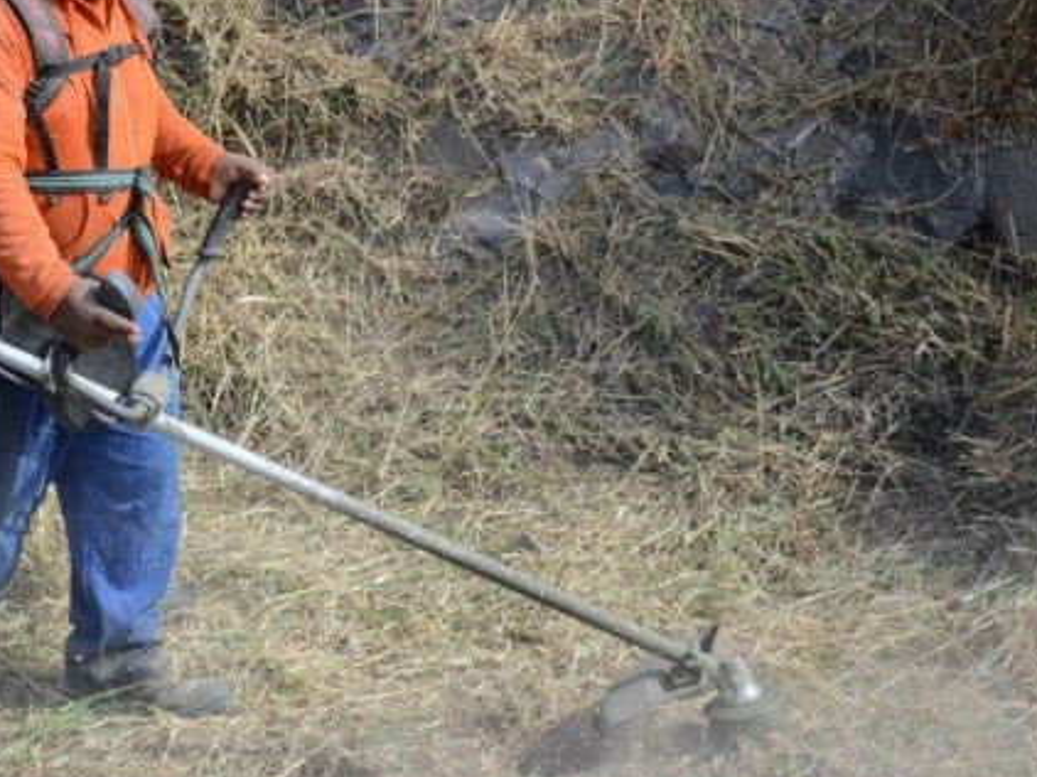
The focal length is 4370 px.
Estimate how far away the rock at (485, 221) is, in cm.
1170.3
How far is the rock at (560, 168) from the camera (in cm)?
1173.4
